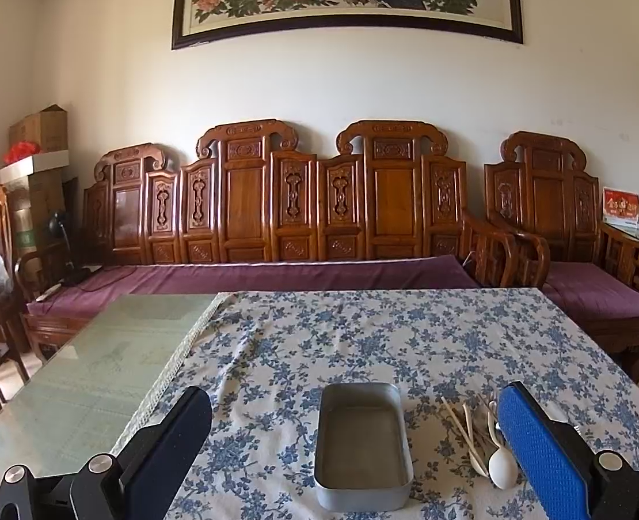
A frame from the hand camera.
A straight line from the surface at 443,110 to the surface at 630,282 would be 48.4 inches long.
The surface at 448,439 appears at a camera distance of 18.3 inches.
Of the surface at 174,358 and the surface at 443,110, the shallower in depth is the surface at 174,358.
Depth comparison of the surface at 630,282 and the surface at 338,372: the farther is the surface at 630,282.
